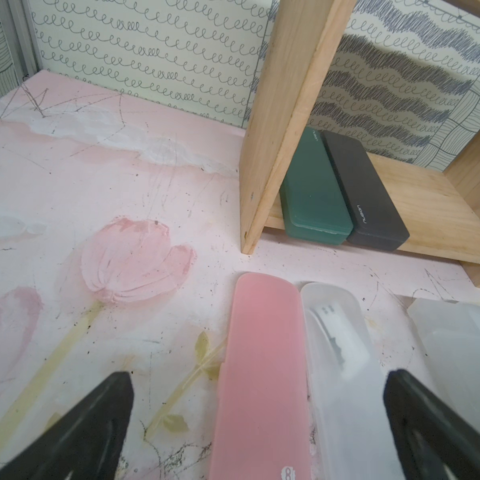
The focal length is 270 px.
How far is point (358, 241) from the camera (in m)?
0.299
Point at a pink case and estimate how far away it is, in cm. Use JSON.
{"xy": [262, 417], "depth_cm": 21.4}
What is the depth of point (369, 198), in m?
0.327
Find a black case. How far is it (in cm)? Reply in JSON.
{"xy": [379, 231], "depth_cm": 29.2}
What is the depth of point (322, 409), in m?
0.246
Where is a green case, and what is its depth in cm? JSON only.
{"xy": [315, 214], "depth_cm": 27.9}
